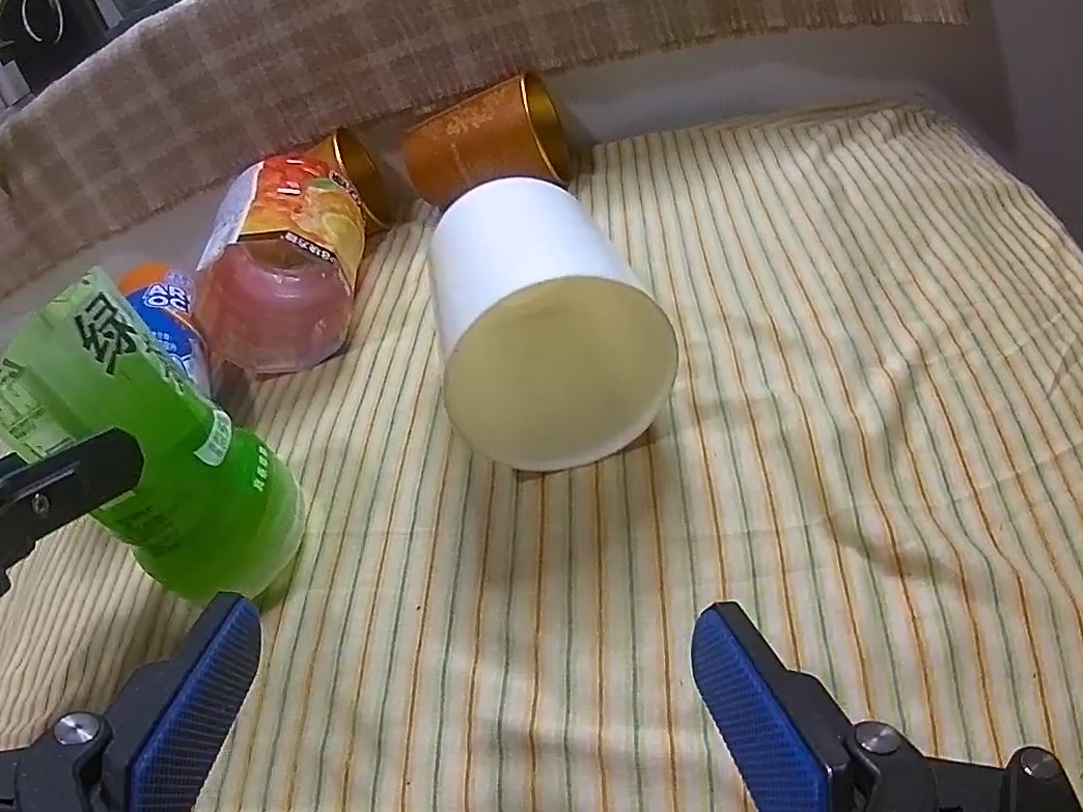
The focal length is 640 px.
is the white cup near (559, 354) more than 40 mm across
yes
For moving the green bottle to the white cup near (559, 354), state the direction in the image: up or down.
up
Getting the green bottle to the white cup near (559, 354) means moving it which way on screen, right or left?
right
Getting the green bottle to the copper-coloured cup near (502, 134) means moving it which way on screen, right or left?
right
Judging by depth from the camera, is the copper-coloured cup near (502, 134) closer or farther than the white cup near (559, 354)?
farther
The copper-coloured cup near (502, 134) is the goal; which way does the green bottle move relative to the camera: farther or closer?
farther
